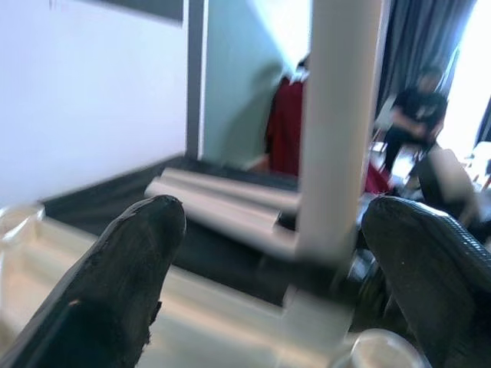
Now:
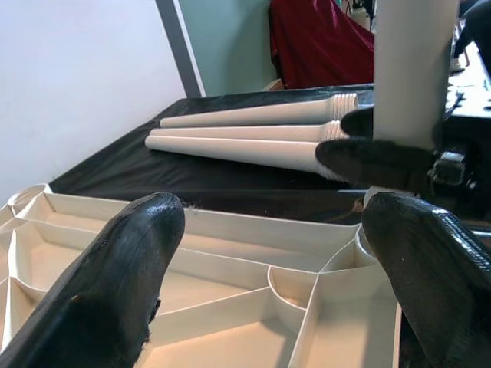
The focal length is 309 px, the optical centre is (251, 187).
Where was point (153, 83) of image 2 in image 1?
[162, 133]
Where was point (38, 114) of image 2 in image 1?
[53, 135]
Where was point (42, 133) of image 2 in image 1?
[50, 152]
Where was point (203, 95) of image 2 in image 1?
[201, 155]
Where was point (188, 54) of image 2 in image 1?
[199, 116]
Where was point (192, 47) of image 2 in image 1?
[205, 111]
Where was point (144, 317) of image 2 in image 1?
on the gripper
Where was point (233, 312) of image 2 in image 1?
out of view
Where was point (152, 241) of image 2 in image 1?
on the gripper
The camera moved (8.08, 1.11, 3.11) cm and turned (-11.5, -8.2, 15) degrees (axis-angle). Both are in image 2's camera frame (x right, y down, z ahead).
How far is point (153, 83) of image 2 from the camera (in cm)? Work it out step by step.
In image 1: (162, 133)
Lens distortion: small
Corrected for the turn = (162, 133) rotated by (11.5, 8.2, -15) degrees = (186, 90)
Parallax in x = 186 - 153 = 33 px
Pixels from centre = 186 - 251 = -65 px
Depth = (focal length * move right - pixels from centre * move ahead) / parallax = (309 * 8.08 - (-65) * 3.11) / 33 = (2496.72 - (-202.15)) / 33 = 2698.87 / 33 = 81.8 cm
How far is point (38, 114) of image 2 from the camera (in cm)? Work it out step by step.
In image 1: (53, 135)
Lens distortion: too large to triangulate
Depth by eye: about 56.3 cm
